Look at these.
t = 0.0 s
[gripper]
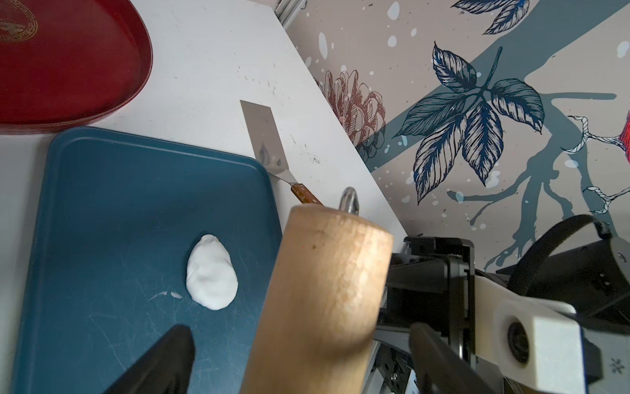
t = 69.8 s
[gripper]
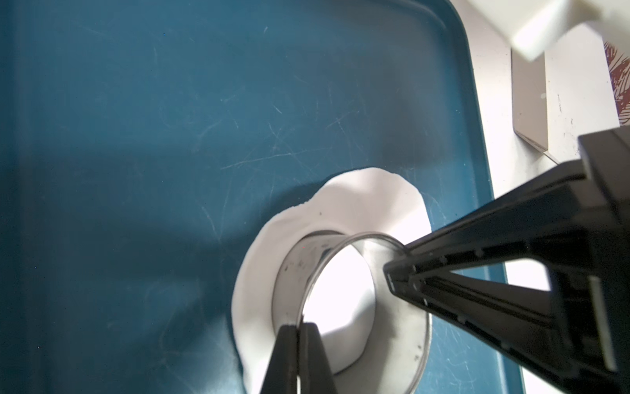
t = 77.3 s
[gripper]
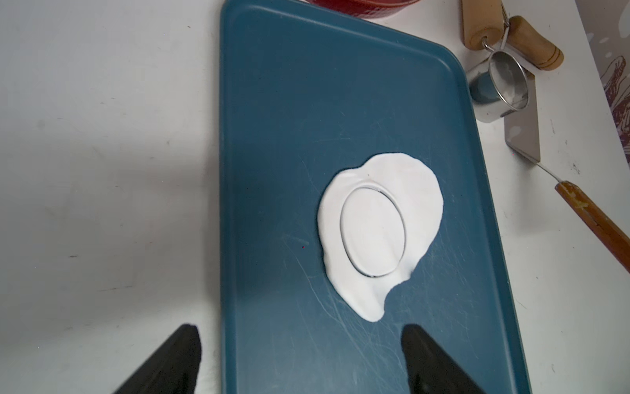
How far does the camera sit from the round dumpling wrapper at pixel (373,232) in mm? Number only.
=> 214
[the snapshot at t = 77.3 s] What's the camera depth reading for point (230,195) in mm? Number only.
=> 174
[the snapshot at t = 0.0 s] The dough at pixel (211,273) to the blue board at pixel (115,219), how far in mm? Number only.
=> 114
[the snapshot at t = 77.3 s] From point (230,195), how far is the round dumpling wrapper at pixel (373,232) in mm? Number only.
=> 113
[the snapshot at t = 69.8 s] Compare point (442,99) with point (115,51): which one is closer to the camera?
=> point (115,51)
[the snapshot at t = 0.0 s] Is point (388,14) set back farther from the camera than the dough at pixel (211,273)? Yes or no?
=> Yes.
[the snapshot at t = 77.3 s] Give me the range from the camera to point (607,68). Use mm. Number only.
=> 549
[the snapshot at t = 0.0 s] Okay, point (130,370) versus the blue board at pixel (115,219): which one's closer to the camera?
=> point (130,370)
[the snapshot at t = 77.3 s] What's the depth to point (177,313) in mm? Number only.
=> 155
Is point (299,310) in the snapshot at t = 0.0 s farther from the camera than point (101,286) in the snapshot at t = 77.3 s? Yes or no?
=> No.
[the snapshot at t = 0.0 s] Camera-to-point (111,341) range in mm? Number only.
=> 233
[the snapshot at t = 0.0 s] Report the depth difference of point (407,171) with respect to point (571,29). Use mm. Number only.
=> 250
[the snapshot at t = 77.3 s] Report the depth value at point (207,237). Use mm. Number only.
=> 169
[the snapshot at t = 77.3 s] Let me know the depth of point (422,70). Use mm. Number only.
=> 284
